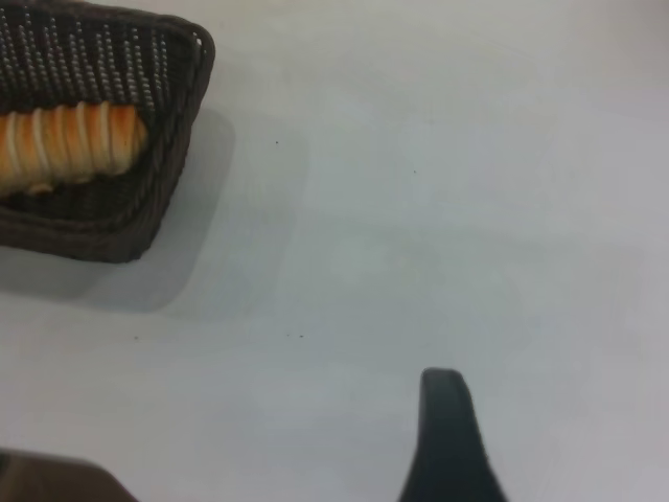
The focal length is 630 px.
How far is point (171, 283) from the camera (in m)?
0.48
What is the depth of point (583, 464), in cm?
42.2
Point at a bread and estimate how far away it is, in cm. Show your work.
Position in the image: (59, 145)
Edges: (65, 107), (76, 182)
Apparent size = sqrt((76 - 65)^2 + (182 - 107)^2) = 76 px
Real size: about 5.6 cm
Distance = focal length * real size / apparent size = 630 * 5.6 / 76 = 46.4 cm
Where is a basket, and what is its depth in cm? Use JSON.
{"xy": [66, 52], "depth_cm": 50.6}
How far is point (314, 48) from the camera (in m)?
0.61
